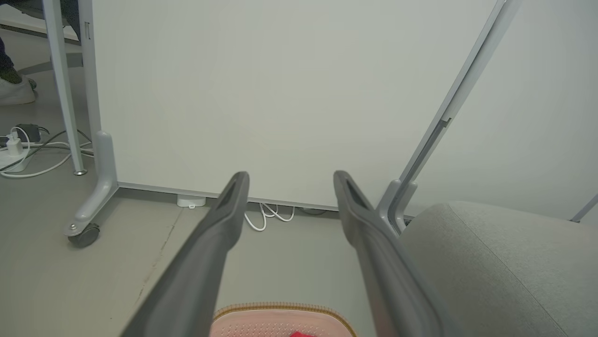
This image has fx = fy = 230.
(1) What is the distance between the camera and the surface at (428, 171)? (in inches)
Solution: 34.1
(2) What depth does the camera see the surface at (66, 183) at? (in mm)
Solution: 731
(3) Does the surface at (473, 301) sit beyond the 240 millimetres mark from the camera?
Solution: yes
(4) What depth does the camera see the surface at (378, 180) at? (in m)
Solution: 0.849
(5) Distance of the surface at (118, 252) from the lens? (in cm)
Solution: 58.9
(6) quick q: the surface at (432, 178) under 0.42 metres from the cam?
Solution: no
